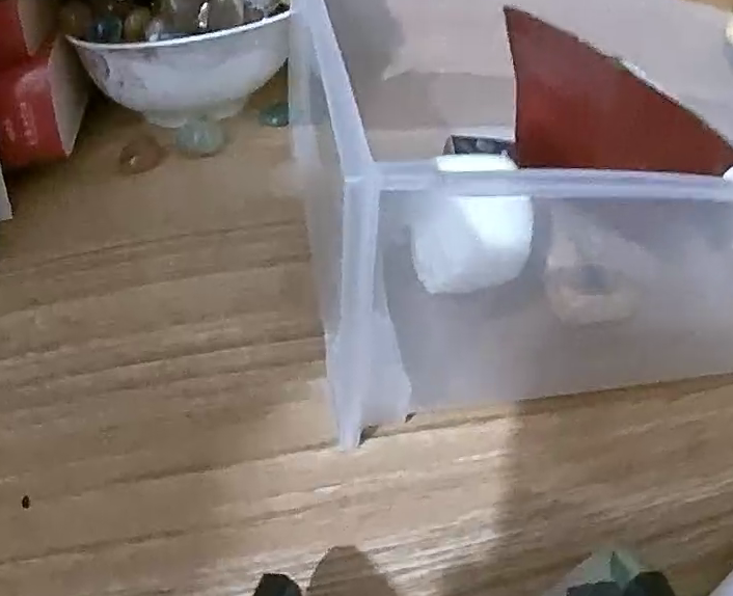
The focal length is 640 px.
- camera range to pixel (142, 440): 15.6 cm
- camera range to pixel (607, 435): 16.2 cm
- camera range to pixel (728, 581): 11.6 cm
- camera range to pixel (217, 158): 25.3 cm
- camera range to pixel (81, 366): 17.4 cm
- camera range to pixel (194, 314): 18.9 cm
